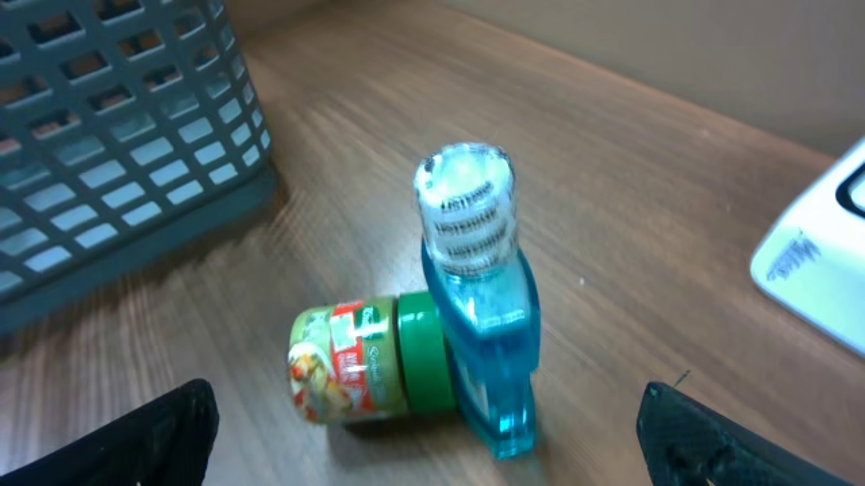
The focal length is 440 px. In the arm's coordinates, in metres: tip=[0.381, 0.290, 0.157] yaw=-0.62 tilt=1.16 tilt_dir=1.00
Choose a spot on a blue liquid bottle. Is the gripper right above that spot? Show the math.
Blue liquid bottle: pixel (476, 297)
Going straight down, the gripper lands: below the picture
Offset right in the picture ≈ 0.013 m
Offset up in the picture ≈ 0.049 m
Picture right, in the arm's axes = (cos(yaw), sin(yaw)) = (cos(-0.62), sin(-0.62)) = (0.814, -0.581)
Picture up, in the arm's axes = (-sin(yaw), cos(yaw)) = (0.581, 0.814)
Move = offset right × picture right + offset up × picture up = 0.013 × (0.814, -0.581) + 0.049 × (0.581, 0.814) = (0.039, 0.032) m
Goal = tip + move = (0.381, 0.290) + (0.039, 0.032) = (0.420, 0.322) m
Distance to move = √(0.039² + 0.032²) = 0.050 m
Lined up (within 0.02 m)? 0.050 ≥ 0.02, so no
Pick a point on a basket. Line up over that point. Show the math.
Basket: pixel (122, 135)
Going straight down, the gripper lands: below the picture
Offset right in the picture ≈ -0.225 m
Offset up in the picture ≈ 0.223 m
Picture right, in the arm's axes = (cos(yaw), sin(yaw)) = (cos(-0.62), sin(-0.62)) = (0.814, -0.581)
Picture up, in the arm's axes = (-sin(yaw), cos(yaw)) = (0.581, 0.814)
Move = offset right × picture right + offset up × picture up = -0.225 × (0.814, -0.581) + 0.223 × (0.581, 0.814) = (-0.054, 0.312) m
Goal = tip + move = (0.381, 0.290) + (-0.054, 0.312) = (0.327, 0.602) m
Distance to move = √((-0.054)² + 0.312²) = 0.317 m
Already lined up (within 0.02 m)? 0.317 ≥ 0.02, so no
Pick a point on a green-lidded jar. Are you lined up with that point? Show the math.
Green-lidded jar: pixel (365, 358)
Going straight down, the gripper lands: below the picture
Offset right in the picture ≈ -0.045 m
Offset up in the picture ≈ 0.066 m
Picture right, in the arm's axes = (cos(yaw), sin(yaw)) = (cos(-0.62), sin(-0.62)) = (0.814, -0.581)
Picture up, in the arm's axes = (-sin(yaw), cos(yaw)) = (0.581, 0.814)
Move = offset right × picture right + offset up × picture up = -0.045 × (0.814, -0.581) + 0.066 × (0.581, 0.814) = (0.002, 0.080) m
Goal = tip + move = (0.381, 0.290) + (0.002, 0.080) = (0.383, 0.370) m
Distance to move = √(0.002² + 0.080²) = 0.080 m
Lined up (within 0.02 m)? 0.080 ≥ 0.02, so no
